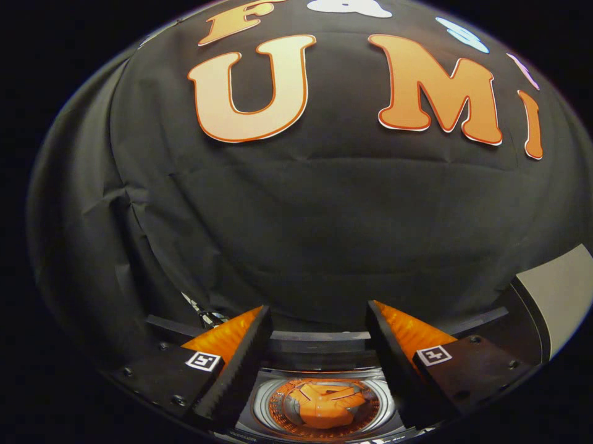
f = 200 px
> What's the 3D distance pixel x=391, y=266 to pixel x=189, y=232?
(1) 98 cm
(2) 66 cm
2
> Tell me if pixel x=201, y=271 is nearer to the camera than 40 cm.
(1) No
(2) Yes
1
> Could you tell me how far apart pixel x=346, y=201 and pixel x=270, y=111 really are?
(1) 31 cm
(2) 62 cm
1
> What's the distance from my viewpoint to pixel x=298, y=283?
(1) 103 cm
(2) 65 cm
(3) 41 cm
2
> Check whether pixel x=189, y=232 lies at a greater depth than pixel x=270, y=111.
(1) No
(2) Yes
2
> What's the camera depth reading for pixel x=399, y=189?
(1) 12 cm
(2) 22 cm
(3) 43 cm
3
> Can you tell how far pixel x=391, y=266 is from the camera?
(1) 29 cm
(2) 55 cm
2
